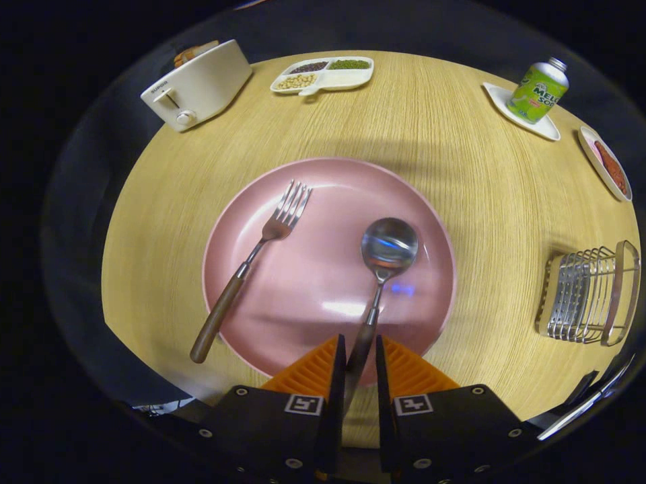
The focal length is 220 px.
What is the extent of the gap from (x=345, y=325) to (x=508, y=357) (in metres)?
0.17

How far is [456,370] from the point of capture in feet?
0.45

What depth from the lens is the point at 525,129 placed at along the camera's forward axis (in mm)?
178

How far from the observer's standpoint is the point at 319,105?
25.2cm

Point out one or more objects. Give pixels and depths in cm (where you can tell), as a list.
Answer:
- wire cutlery holder (589,296)
- spoon (382,269): 15.6 cm
- fork (231,293): 16.4 cm

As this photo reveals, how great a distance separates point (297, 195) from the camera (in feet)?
0.66

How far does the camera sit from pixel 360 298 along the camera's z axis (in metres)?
0.17

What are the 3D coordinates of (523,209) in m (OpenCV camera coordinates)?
(0.205, -0.044, 0.157)

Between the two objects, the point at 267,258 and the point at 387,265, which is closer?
the point at 387,265

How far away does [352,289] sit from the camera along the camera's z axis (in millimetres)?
174

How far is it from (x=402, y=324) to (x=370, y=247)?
0.08 meters

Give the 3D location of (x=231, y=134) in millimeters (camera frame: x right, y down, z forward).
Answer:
(-142, -180, 269)

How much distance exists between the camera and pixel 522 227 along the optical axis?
0.503 ft

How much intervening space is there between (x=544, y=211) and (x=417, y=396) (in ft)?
0.83

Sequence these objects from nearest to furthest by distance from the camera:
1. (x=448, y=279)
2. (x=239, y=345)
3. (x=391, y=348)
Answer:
(x=391, y=348), (x=448, y=279), (x=239, y=345)

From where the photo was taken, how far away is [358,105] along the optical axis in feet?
0.78

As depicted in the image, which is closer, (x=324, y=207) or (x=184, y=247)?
(x=324, y=207)

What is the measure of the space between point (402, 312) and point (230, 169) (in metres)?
0.26
